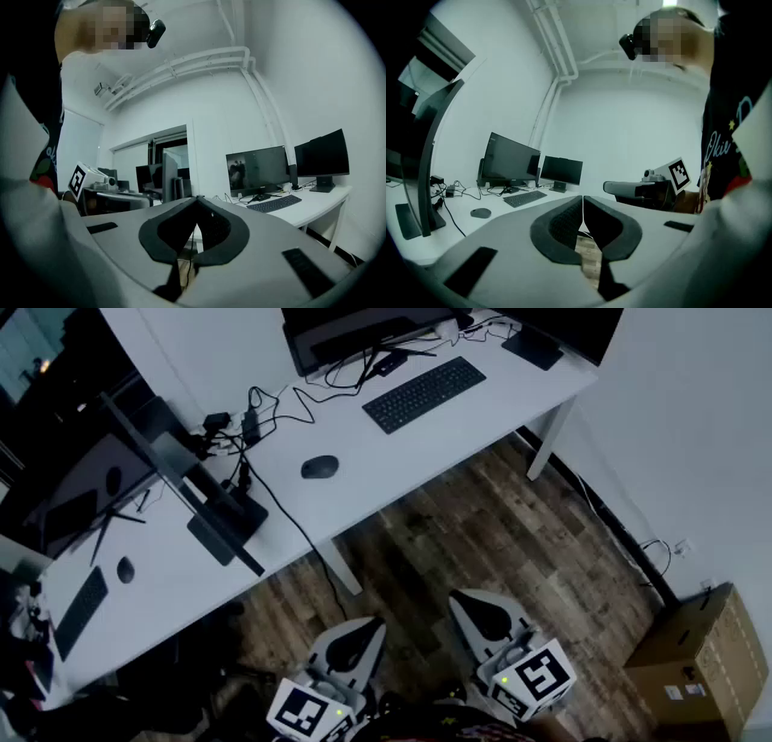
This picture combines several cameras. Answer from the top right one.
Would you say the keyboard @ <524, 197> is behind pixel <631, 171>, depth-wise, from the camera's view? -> No.
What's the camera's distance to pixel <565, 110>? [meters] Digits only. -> 1.594
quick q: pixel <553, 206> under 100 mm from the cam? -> Yes.
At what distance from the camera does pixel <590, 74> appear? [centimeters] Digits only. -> 180.4
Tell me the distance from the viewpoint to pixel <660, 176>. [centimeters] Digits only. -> 15.0
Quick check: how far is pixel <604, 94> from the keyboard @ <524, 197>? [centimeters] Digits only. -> 198.4
